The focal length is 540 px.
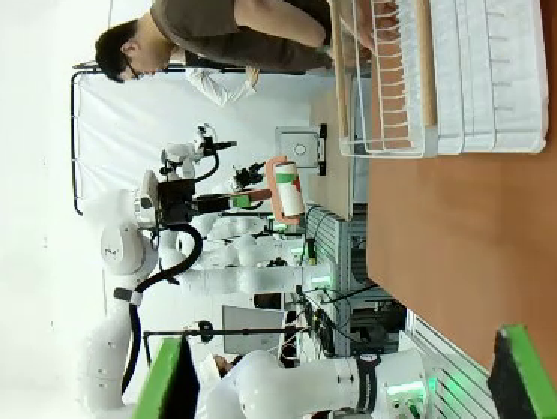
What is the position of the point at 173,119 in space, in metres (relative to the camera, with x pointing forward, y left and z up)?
(3.201, 0.637, 0.536)

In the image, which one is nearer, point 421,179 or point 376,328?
point 421,179

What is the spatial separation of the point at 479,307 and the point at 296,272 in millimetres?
1881

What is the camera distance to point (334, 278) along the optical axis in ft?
6.553

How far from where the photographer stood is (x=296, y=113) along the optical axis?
3242mm

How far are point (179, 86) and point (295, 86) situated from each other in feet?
2.291

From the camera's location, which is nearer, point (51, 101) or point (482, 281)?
point (482, 281)

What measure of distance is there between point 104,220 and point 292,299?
5.905 feet

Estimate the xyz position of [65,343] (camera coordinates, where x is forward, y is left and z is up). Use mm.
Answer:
(3262, 1390, -846)

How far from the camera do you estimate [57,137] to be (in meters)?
3.185

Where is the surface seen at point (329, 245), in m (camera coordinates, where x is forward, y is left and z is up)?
(2.103, -0.197, -0.140)

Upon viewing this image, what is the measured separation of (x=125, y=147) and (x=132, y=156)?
0.236 feet

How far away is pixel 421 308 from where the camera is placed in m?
0.951

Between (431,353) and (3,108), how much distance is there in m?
3.086

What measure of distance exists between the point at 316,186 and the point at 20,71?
208.8 cm

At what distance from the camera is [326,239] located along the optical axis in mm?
2148

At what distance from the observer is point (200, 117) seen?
10.540 feet

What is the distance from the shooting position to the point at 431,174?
0.932m

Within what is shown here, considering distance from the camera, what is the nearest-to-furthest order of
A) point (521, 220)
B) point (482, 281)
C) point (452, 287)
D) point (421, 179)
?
point (521, 220), point (482, 281), point (452, 287), point (421, 179)

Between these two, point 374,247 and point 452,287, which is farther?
point 374,247

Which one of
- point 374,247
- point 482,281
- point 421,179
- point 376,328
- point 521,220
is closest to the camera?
point 521,220

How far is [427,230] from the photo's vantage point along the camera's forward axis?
3.096 ft

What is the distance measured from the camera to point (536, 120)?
1.772 feet
